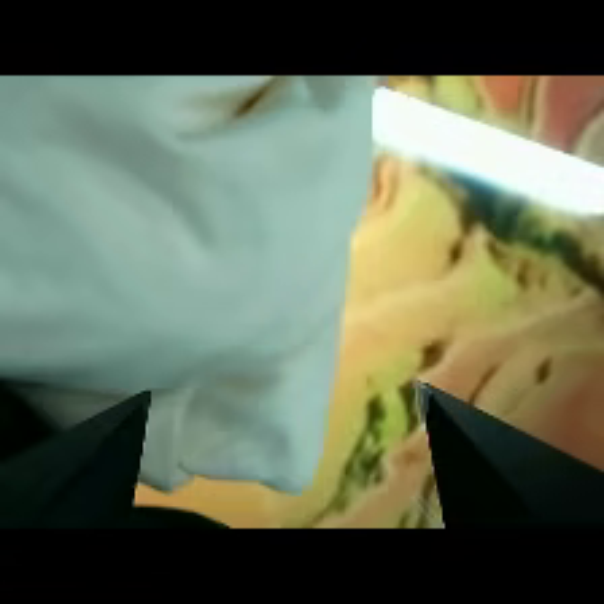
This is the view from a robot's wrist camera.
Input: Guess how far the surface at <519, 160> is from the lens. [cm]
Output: 28.1 cm.
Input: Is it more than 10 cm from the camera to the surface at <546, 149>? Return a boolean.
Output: True
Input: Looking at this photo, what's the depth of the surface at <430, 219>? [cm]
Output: 28.0 cm.
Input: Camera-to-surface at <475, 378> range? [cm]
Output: 29.9 cm.
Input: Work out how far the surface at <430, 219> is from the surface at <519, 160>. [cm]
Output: 4.7 cm.
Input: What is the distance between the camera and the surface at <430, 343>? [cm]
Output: 29.2 cm.
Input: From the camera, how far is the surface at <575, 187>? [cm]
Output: 28.7 cm.
